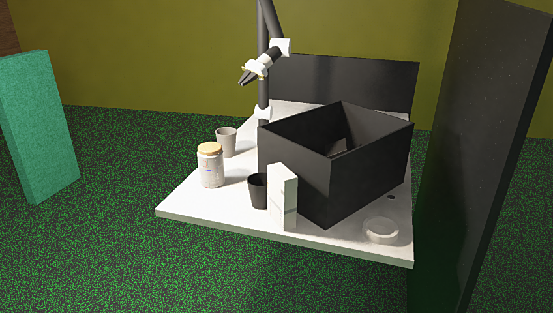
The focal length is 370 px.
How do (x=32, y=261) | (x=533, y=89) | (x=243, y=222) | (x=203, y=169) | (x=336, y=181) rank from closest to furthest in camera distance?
(x=533, y=89) < (x=336, y=181) < (x=243, y=222) < (x=203, y=169) < (x=32, y=261)

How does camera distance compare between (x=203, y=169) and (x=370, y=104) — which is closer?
(x=203, y=169)

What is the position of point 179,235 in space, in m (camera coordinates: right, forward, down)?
(-0.613, 2.341, 0.497)

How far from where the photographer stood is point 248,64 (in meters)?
1.211

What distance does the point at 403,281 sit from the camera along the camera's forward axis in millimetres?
2008

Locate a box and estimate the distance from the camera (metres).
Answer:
(337, 149), 1.286 metres

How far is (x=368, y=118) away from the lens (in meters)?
1.296

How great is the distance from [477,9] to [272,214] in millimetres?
950

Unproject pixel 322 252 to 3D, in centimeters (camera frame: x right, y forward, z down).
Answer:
(27.4, 220.6, 57.4)

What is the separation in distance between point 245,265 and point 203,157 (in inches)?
44.13

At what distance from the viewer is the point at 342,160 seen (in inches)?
38.04

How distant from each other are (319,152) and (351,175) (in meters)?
0.373

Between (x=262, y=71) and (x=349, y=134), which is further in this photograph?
(x=349, y=134)

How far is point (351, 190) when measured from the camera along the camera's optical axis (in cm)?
105.3

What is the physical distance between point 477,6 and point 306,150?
79.9 cm

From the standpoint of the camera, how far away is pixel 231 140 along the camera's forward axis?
1.383 meters

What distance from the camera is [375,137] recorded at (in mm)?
1295

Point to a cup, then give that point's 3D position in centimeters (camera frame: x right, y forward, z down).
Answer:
(227,141), at (-18.3, 137.8, -5.7)

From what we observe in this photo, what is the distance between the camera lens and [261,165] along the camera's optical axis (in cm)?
117.6
